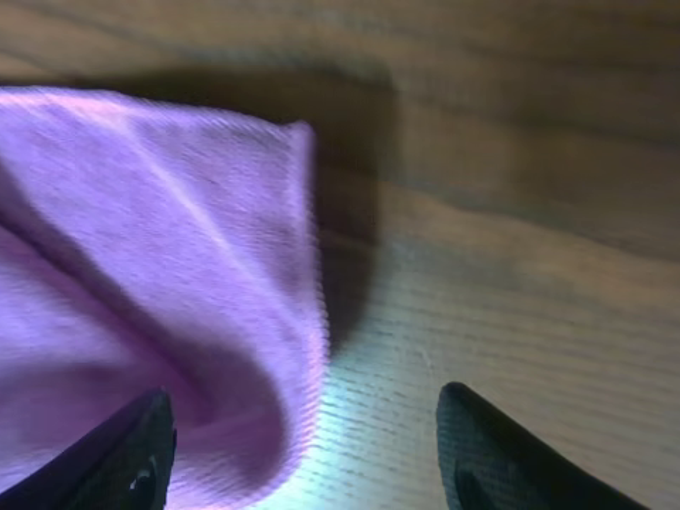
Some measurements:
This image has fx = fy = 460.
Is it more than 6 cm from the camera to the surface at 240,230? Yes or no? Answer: yes
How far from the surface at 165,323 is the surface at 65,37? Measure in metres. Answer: 0.106 m
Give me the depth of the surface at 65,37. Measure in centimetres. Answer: 14.9 cm
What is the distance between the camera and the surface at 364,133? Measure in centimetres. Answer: 14.1 cm
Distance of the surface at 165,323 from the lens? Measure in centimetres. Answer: 16.1 cm
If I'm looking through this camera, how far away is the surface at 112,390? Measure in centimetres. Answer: 15.8 cm
